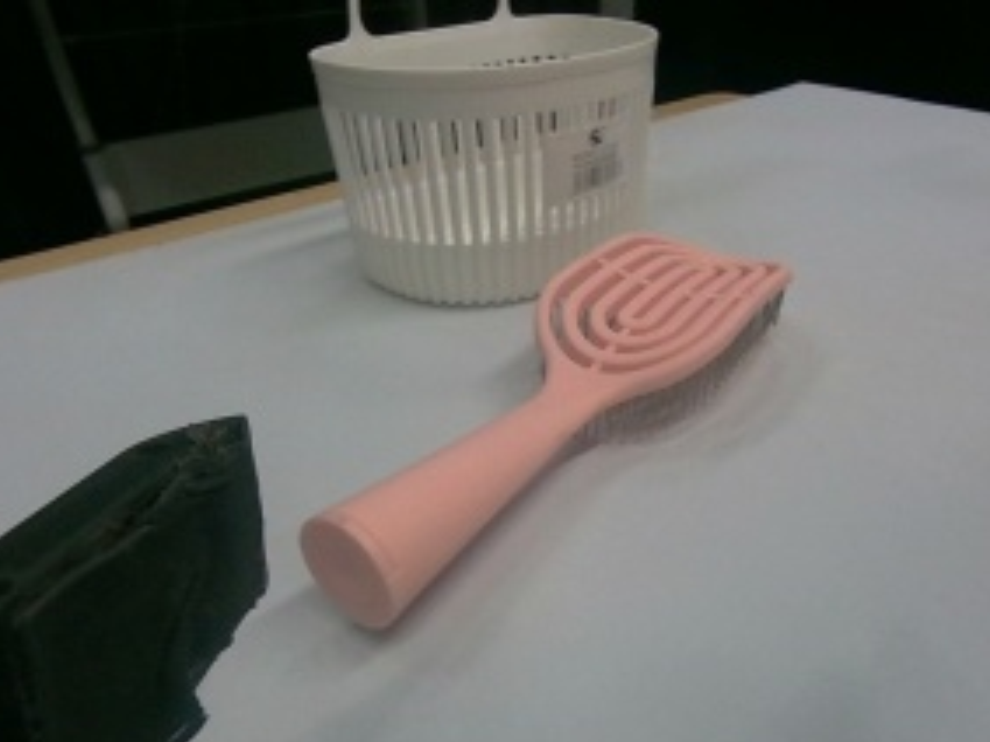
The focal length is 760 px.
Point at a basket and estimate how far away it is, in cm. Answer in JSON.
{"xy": [488, 113], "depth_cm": 29.3}
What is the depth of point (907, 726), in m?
0.170
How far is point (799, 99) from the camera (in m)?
0.678
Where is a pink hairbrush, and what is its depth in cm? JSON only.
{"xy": [659, 306], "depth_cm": 27.1}
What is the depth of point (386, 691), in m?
0.180
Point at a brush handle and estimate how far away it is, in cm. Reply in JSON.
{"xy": [379, 544], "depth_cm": 17.3}
